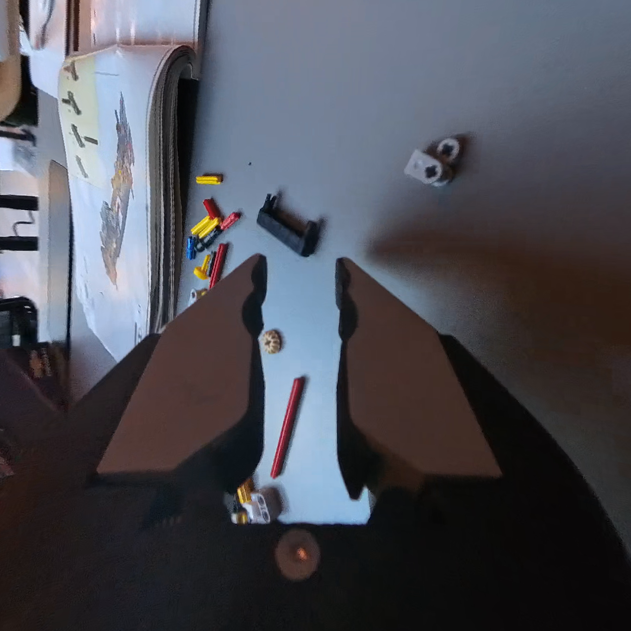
**Question:** Between the grey table near (483, 43) and the long red axle near (288, 425), which is nearer the lens?
**Answer:** The grey table.

**Question:** Between the spot at (383, 414) and the tan gear near (271, 341), which is nearer the lens?
**Answer:** The spot at (383, 414).

**Question:** Between the open instruction book near (118, 187) and the spot at (520, 63), which is nearer the lens?
**Answer:** The spot at (520, 63).

**Question:** Between the spot at (226, 428) and the spot at (459, 348), which is nearer the lens?
**Answer:** The spot at (226, 428).

**Question:** Between the spot at (178, 210) and the spot at (584, 17), which is nearer the lens?
**Answer:** The spot at (584, 17).

